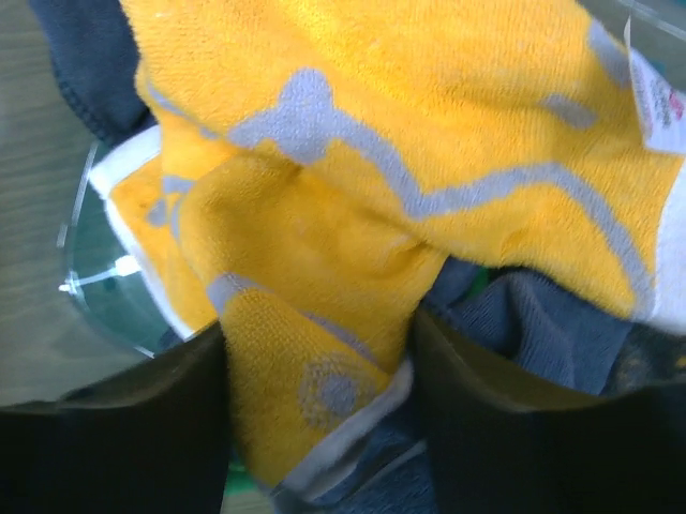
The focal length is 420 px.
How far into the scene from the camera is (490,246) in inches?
5.82

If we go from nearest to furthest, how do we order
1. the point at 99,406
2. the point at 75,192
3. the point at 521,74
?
the point at 99,406 < the point at 521,74 < the point at 75,192

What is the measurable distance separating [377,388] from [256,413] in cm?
3.6

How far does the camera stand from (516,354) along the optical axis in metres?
0.142

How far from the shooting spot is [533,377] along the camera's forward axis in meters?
0.083

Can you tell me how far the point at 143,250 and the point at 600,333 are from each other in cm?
18.6

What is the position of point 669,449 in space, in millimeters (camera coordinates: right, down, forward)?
(26, 15, 33)

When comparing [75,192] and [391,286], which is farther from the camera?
[75,192]

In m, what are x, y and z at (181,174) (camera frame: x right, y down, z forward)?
(-0.058, -0.030, 0.148)

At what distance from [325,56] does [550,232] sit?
98 millimetres

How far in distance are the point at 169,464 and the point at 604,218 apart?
15.2cm

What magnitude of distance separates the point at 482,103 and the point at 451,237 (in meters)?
0.044

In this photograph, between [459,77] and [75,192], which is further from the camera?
[75,192]

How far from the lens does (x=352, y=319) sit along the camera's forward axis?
0.443 feet

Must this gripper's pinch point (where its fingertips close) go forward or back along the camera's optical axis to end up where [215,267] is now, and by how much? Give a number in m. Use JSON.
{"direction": "back", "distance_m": 0.024}

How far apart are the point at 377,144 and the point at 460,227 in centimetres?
3.9

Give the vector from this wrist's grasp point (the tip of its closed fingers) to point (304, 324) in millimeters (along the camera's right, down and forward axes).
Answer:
(-6, 0, -25)

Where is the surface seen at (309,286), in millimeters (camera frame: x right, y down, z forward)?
(-12, 9, 135)

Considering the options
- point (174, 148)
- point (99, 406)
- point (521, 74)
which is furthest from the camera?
point (174, 148)

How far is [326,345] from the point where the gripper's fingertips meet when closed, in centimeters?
2.6

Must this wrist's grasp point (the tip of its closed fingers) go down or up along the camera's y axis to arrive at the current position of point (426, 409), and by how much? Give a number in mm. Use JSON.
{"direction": "down", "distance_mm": 21}

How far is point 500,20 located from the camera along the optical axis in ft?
0.417

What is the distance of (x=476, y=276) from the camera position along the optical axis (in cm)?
16.3

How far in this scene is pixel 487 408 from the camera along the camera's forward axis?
0.065 m

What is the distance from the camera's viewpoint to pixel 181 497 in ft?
0.274

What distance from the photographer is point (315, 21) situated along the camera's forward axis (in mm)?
131

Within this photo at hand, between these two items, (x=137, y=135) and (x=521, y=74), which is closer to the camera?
(x=521, y=74)
